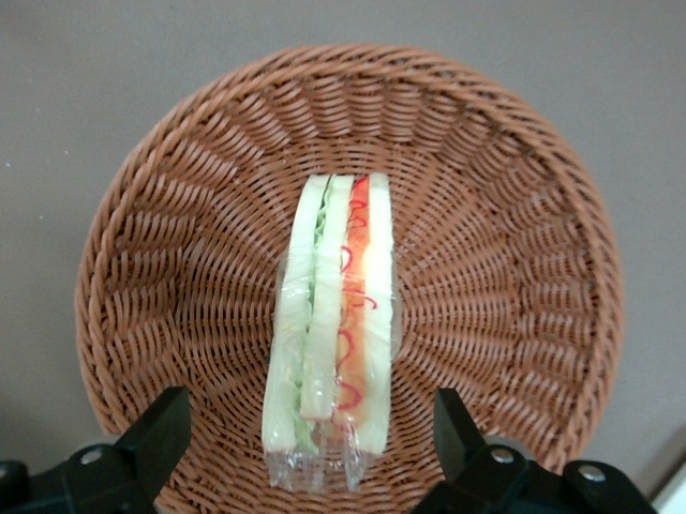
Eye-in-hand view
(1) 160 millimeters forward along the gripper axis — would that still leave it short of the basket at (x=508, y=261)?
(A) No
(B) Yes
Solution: (A)
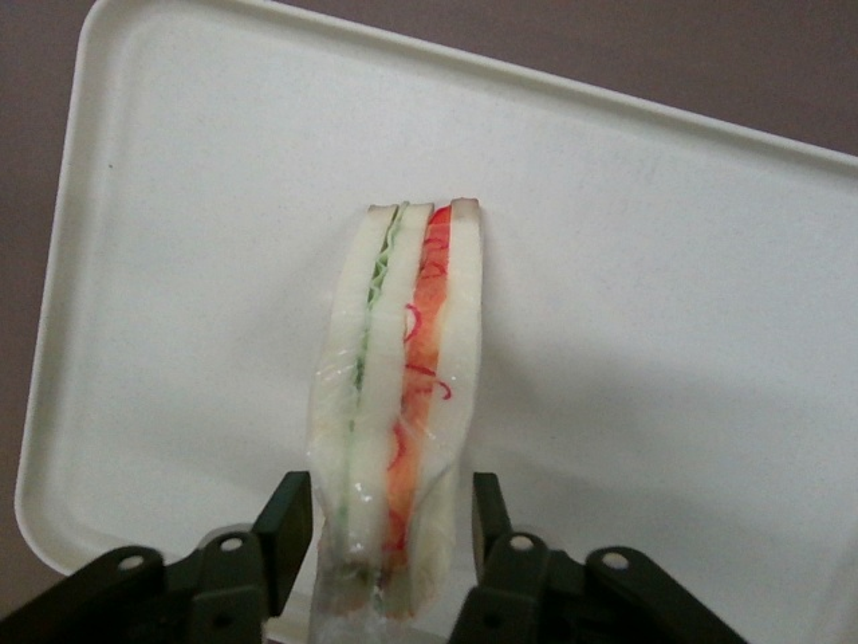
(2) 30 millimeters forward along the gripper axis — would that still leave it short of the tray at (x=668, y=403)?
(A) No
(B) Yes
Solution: (B)
